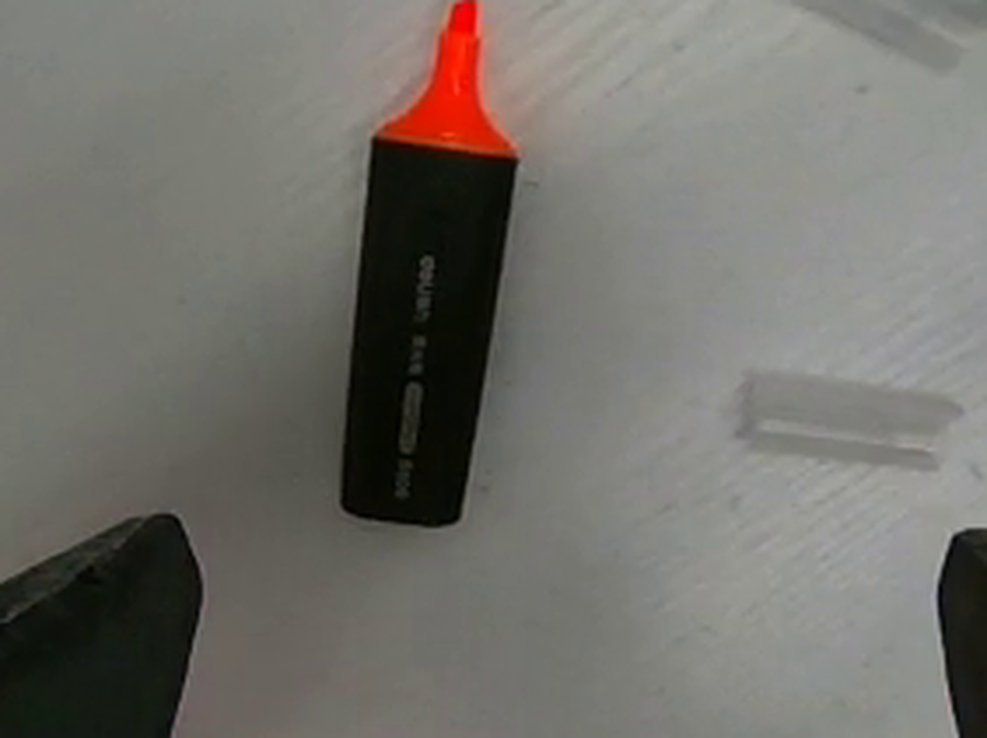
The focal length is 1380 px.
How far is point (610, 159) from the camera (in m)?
0.270
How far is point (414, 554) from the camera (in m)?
0.281
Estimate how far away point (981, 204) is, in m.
0.276
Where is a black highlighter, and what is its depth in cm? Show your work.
Location: (425, 337)
Edges: (360, 251), (503, 269)
Size in pixels = sqrt((503 - 360)^2 + (269 - 251)^2) = 144 px
Physical size ≈ 2.7 cm
Distance = focal length * physical size / size in pixels = 1380 * 2.7 / 144 = 25.9 cm
